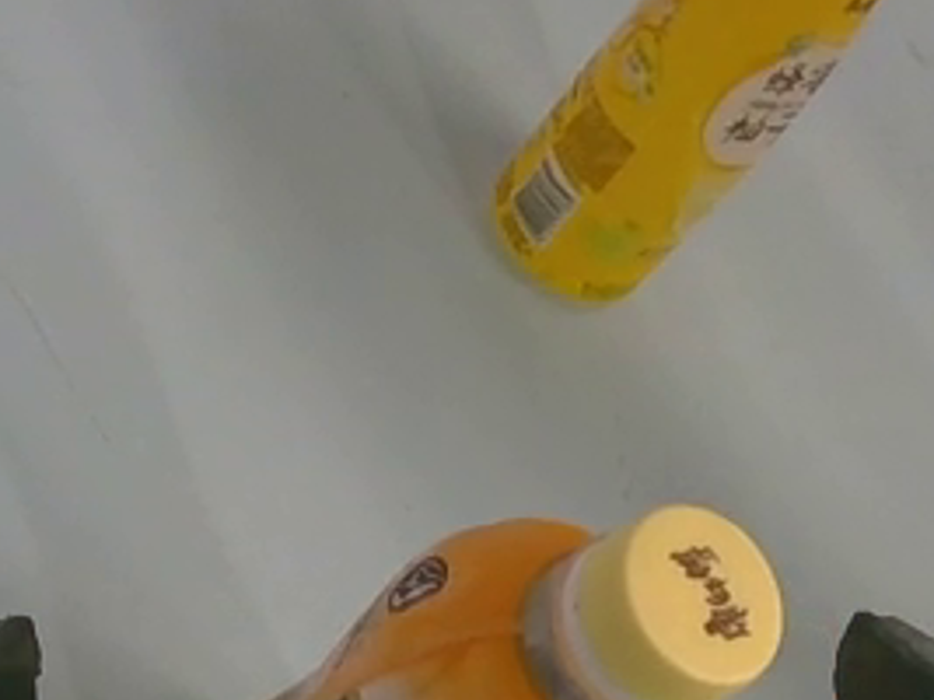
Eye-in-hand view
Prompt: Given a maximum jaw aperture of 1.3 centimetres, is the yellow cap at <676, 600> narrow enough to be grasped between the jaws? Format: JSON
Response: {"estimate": false}

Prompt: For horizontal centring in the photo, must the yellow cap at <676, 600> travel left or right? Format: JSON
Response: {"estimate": "left"}

